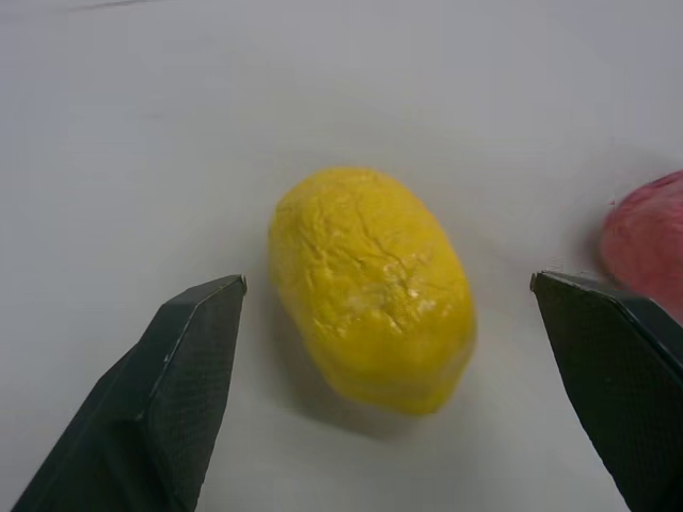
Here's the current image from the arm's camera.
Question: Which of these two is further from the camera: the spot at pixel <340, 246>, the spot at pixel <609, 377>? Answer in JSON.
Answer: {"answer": "spot at pixel <340, 246>"}

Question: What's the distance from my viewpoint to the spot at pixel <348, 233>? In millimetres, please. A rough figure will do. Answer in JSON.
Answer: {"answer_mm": 106}

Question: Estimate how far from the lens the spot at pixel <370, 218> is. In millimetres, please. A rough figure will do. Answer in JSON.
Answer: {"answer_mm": 108}

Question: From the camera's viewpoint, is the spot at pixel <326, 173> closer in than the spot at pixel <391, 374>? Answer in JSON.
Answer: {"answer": false}

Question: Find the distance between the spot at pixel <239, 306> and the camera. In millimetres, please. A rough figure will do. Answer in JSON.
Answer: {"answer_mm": 96}

